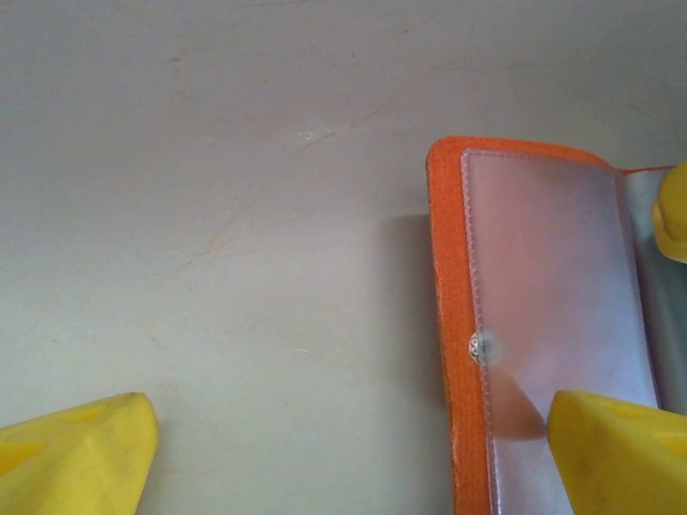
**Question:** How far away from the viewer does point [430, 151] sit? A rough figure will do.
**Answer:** It's roughly 10 centimeters from the lens.

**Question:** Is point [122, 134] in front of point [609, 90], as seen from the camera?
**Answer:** Yes.

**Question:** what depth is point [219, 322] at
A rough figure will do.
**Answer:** Its depth is about 11 centimeters.

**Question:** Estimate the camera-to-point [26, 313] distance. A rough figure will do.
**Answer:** About 10 centimeters.

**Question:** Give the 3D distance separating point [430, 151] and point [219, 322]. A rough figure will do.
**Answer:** It's about 7 centimeters.

